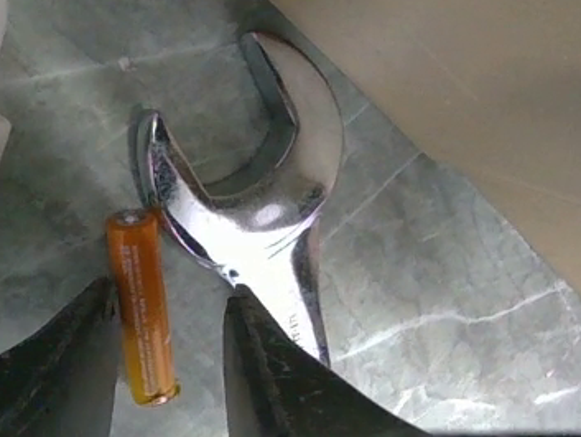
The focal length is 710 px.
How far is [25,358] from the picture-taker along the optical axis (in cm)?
9.6

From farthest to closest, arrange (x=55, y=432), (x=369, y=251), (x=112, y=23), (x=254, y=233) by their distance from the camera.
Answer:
1. (x=369, y=251)
2. (x=254, y=233)
3. (x=112, y=23)
4. (x=55, y=432)

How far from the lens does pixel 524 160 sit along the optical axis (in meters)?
0.136

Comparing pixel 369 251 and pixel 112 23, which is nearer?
pixel 112 23

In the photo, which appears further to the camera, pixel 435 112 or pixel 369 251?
pixel 369 251

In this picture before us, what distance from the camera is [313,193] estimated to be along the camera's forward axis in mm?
163

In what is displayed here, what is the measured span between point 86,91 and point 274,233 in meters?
0.052

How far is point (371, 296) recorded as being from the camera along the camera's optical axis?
7.79 inches

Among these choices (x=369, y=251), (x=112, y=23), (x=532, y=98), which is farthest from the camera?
(x=369, y=251)

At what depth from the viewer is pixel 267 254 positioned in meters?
0.161

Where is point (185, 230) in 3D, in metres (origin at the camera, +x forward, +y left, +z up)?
(0.148, 0.023, -0.002)

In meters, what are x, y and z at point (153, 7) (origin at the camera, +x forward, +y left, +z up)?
(0.136, 0.027, 0.041)

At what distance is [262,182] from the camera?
0.156 meters

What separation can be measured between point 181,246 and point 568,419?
0.195m

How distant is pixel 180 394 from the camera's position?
0.169 m

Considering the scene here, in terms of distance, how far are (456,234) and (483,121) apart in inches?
3.42

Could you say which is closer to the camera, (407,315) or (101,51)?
(101,51)

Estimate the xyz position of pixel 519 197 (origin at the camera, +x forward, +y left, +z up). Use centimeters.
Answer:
(16.3, -4.9, 0.5)

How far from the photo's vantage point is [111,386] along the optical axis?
0.131 m

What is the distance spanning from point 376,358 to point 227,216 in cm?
7.7

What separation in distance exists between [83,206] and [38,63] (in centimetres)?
3.0

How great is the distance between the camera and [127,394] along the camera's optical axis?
16.0cm

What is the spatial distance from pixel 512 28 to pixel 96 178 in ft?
0.275
